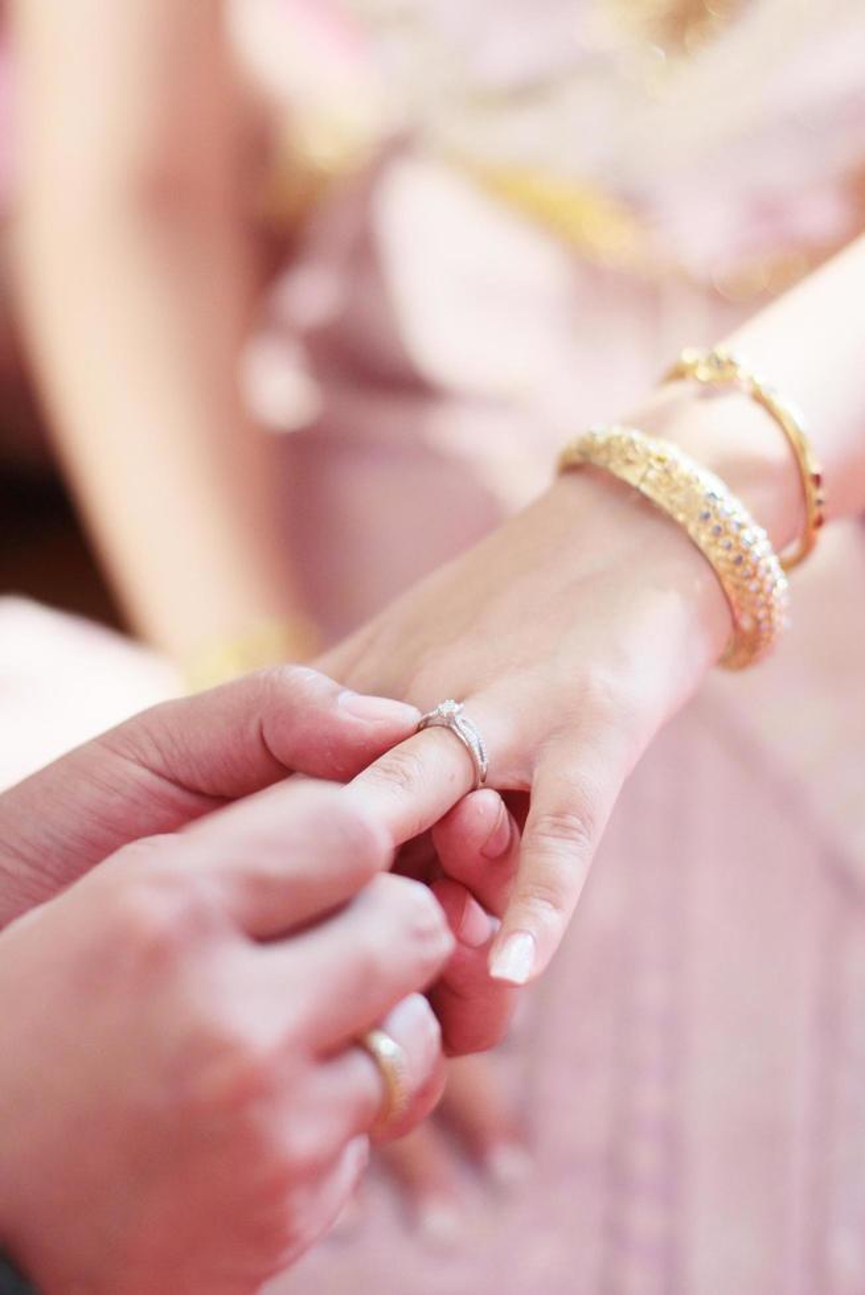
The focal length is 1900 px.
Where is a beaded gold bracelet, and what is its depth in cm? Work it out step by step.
Pixel: (701, 525)
Edges: (611, 427), (783, 625)
Size in pixels = sqrt((783 - 611)^2 + (625 - 427)^2) = 262 px
Real size: about 5.6 cm
Distance from the camera = focal length * real size / size in pixels = 1900 * 5.6 / 262 = 40.6 cm
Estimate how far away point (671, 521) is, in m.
0.413
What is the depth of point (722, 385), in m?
0.433
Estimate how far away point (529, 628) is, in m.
0.400
